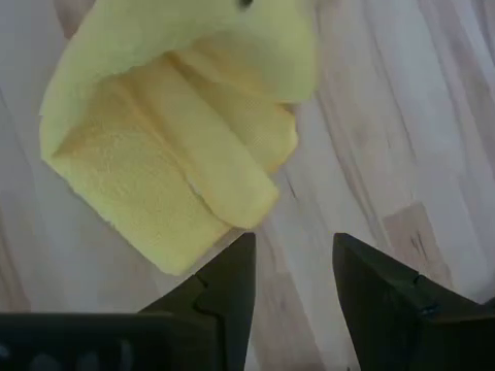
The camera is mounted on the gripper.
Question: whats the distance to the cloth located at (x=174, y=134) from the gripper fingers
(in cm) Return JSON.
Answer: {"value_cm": 13.0}

